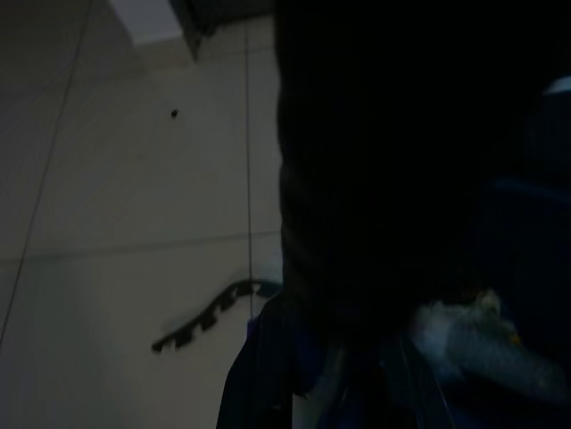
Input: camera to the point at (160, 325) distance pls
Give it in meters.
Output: Around 0.754 meters
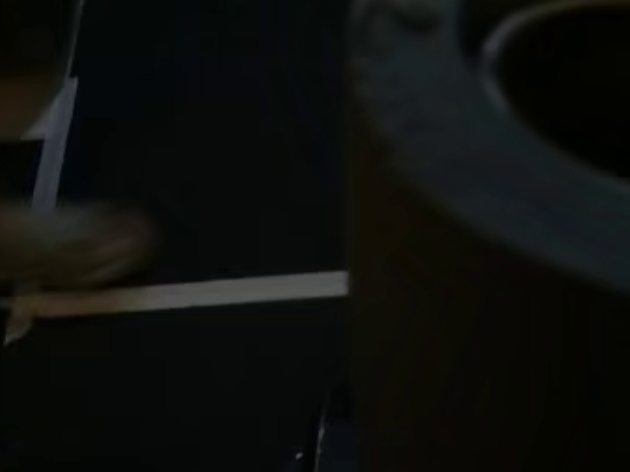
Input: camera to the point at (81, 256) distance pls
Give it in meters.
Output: Around 0.956 meters
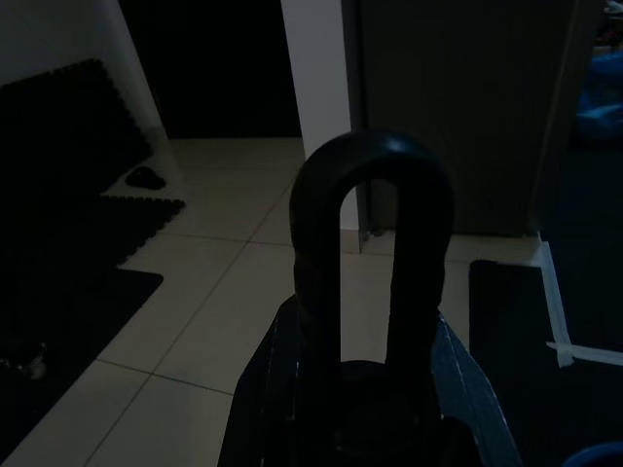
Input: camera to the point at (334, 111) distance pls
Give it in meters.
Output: Around 1.008 meters
